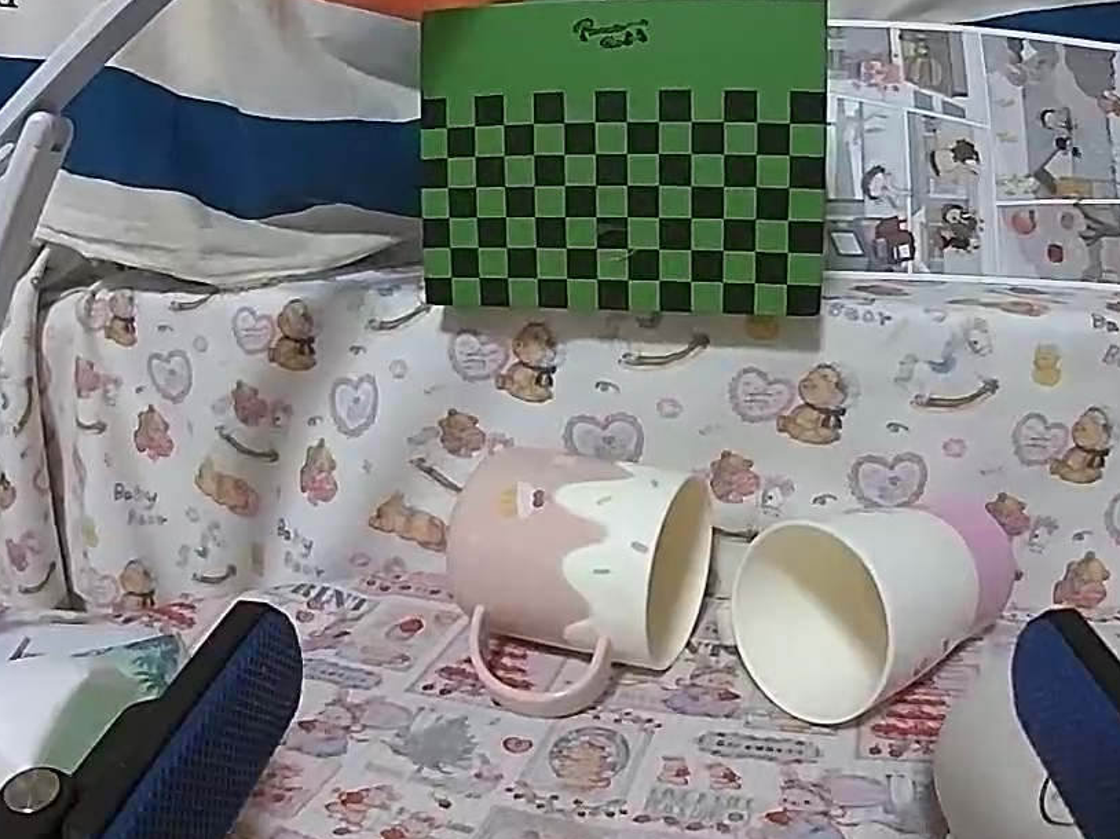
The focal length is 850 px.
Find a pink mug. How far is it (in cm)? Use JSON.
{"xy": [582, 554], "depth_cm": 31.0}
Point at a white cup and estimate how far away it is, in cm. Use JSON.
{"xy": [849, 604], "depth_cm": 32.5}
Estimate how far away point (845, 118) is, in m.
0.454
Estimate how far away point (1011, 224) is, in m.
0.437
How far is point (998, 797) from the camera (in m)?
0.190
